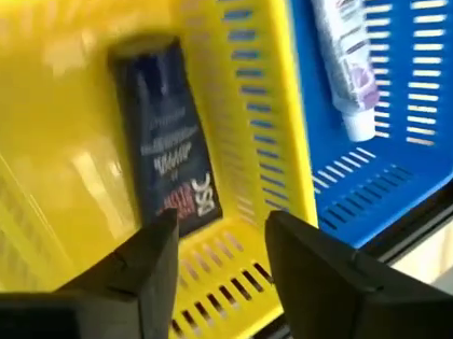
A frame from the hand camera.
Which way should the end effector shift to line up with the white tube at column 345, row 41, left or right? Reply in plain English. Right, no doubt.
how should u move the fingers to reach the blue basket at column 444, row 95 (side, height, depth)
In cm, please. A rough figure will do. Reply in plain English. Approximately 12 cm right, 3 cm up and 8 cm forward.
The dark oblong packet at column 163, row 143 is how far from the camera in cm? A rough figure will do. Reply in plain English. 15 cm from the camera.
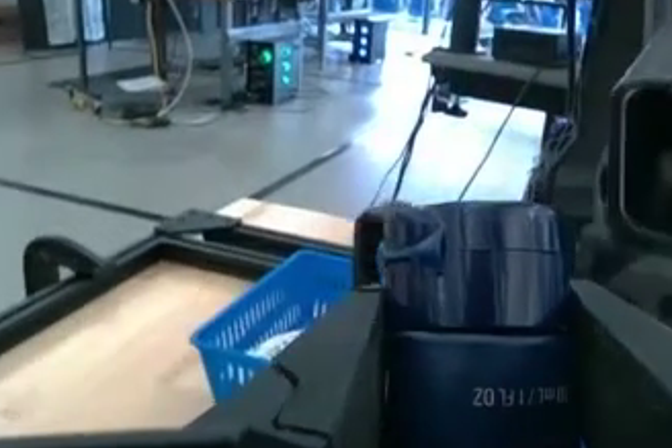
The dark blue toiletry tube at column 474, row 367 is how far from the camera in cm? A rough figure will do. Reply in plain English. 9 cm from the camera.
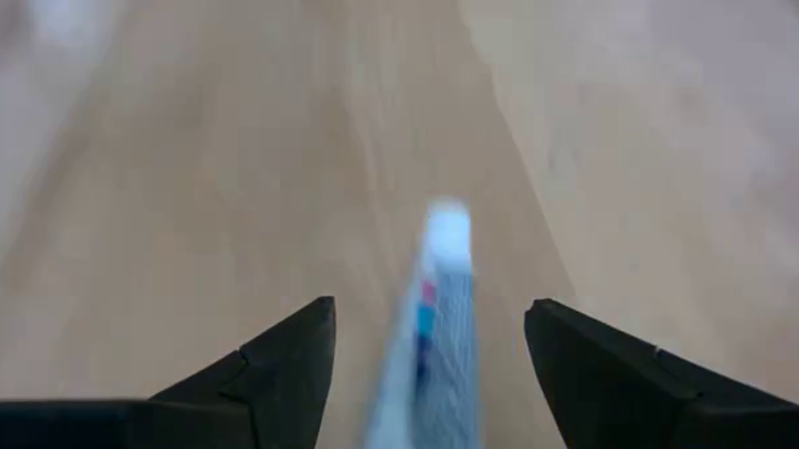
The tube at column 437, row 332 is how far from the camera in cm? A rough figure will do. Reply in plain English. 14 cm from the camera.
